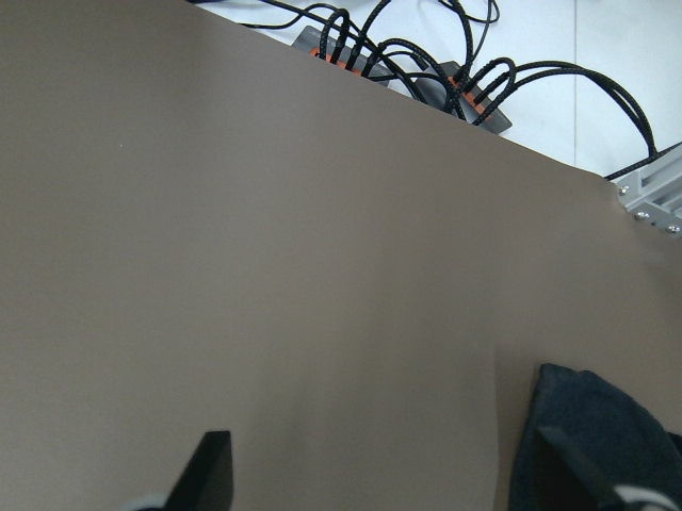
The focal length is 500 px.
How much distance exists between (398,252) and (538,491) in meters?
0.228

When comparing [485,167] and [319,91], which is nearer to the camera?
[319,91]

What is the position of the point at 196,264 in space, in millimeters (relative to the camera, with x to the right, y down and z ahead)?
(-82, 4, 283)

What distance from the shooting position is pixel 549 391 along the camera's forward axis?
0.323m

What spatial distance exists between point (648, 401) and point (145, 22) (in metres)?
0.433

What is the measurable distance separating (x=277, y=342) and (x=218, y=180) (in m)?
0.108

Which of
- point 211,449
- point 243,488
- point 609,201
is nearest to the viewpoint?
point 211,449

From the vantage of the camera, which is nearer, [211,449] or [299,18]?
[211,449]

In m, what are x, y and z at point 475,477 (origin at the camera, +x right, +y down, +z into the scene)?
(0.076, 0.125, 0.282)

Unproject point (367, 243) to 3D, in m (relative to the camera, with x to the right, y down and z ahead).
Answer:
(0.017, -0.010, 0.328)

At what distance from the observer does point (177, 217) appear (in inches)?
11.42

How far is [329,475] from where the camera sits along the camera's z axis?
257 millimetres

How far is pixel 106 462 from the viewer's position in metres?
0.227

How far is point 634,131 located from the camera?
23.05 inches

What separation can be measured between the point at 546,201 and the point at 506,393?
0.548 ft

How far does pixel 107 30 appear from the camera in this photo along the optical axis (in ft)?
1.049

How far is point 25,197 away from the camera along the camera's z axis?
26.6cm

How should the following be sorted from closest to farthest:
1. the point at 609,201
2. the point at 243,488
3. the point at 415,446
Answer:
the point at 243,488 → the point at 415,446 → the point at 609,201

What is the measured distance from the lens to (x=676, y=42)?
70.8 cm

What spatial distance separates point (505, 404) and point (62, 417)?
247 mm

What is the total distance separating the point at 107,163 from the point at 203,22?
0.427 feet

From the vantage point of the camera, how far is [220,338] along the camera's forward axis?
0.270 m

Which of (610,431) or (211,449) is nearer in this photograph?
(211,449)
